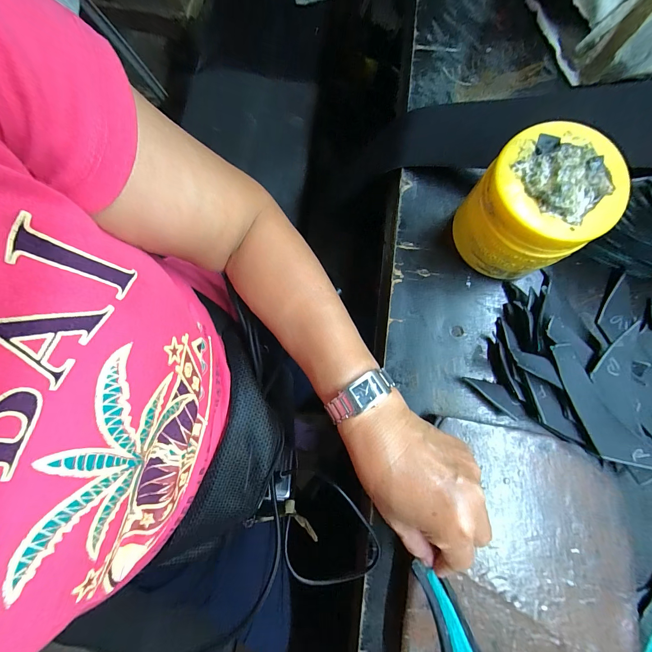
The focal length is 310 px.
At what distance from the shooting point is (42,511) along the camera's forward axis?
0.148 m

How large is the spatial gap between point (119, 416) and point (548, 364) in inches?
12.35

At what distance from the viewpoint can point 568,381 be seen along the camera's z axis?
26.0 centimetres

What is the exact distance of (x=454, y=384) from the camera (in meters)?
0.295

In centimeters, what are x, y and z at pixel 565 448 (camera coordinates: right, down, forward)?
(20.2, 10.4, 26.3)

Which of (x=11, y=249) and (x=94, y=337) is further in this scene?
(x=94, y=337)

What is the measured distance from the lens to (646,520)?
269mm

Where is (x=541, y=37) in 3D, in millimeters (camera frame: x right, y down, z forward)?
(229, -307, 332)

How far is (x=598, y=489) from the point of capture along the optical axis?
25.7 centimetres

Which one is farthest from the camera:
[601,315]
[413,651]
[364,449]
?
[601,315]

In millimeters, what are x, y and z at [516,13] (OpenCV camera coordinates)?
(206, -338, 338)

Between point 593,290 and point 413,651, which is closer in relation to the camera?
point 413,651

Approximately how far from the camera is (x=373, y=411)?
0.723 feet

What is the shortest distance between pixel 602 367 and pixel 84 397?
1.199 ft

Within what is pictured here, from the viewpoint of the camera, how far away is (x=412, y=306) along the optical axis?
305mm

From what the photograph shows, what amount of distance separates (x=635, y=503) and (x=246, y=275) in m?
0.390

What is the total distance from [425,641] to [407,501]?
0.471ft

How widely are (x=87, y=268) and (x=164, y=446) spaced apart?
12.7 cm

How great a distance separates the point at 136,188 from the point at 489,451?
0.320 m

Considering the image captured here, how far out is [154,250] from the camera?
0.230 meters

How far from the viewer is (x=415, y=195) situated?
1.051 feet

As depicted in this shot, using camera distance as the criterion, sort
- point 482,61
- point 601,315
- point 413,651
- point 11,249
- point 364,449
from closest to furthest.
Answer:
1. point 11,249
2. point 364,449
3. point 413,651
4. point 601,315
5. point 482,61

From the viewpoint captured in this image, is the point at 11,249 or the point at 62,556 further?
the point at 62,556
